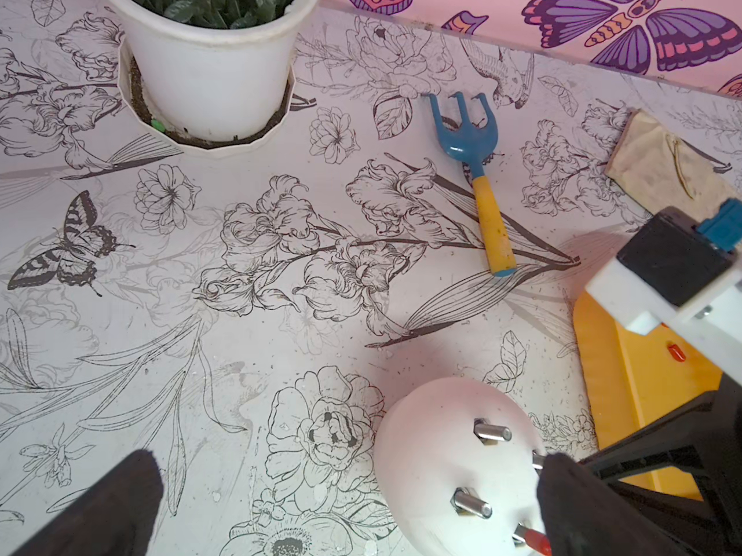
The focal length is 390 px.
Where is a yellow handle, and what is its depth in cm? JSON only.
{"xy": [495, 237], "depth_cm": 40.3}
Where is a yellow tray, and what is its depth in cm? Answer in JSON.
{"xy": [669, 382], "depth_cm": 42.2}
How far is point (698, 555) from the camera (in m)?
0.172
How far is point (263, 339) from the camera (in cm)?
33.8
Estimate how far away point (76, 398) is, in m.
0.293
